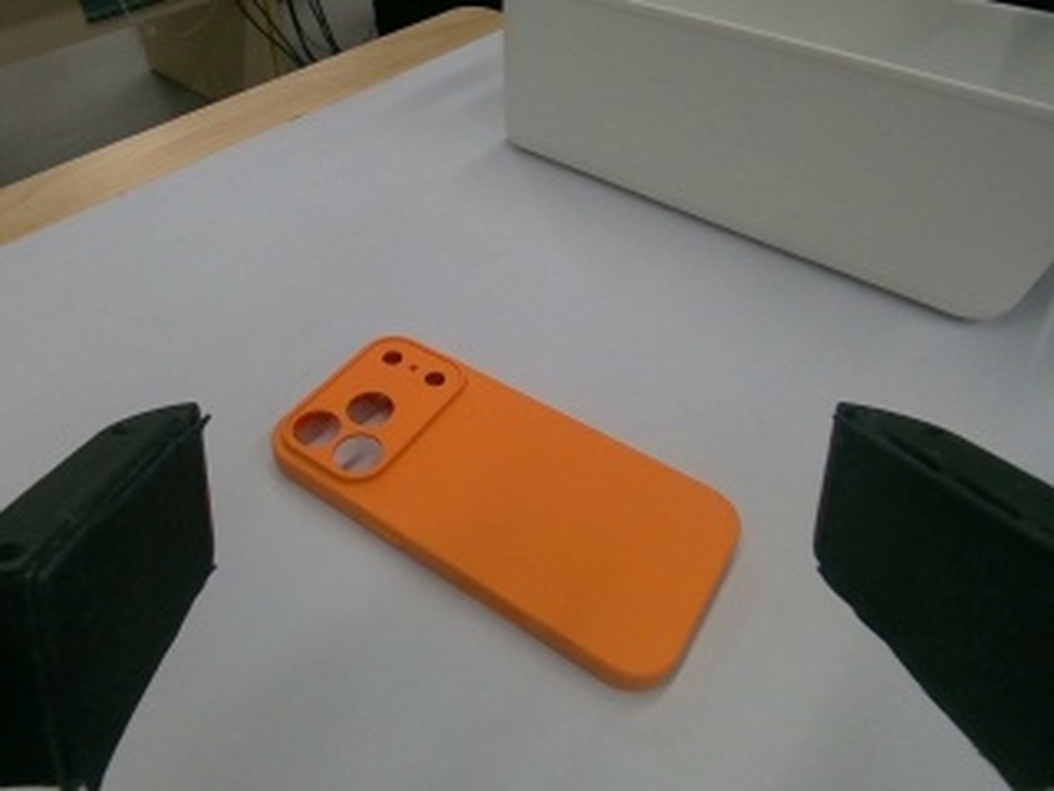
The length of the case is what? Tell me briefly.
Estimated 14.7 centimetres.
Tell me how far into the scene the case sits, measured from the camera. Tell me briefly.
Depth: 23.0 centimetres.
